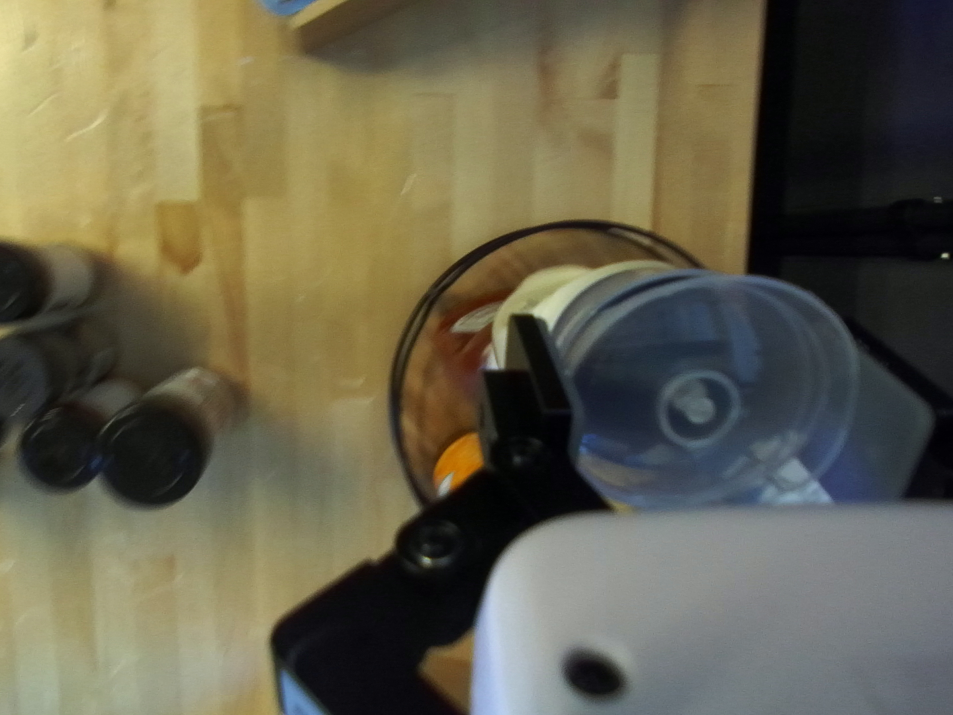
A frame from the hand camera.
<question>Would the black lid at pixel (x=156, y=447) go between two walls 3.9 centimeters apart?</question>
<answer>no</answer>
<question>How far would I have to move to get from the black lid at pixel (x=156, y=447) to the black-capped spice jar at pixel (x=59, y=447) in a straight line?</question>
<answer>about 5.8 centimeters</answer>
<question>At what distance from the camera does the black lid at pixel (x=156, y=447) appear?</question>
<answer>about 35.3 centimeters</answer>
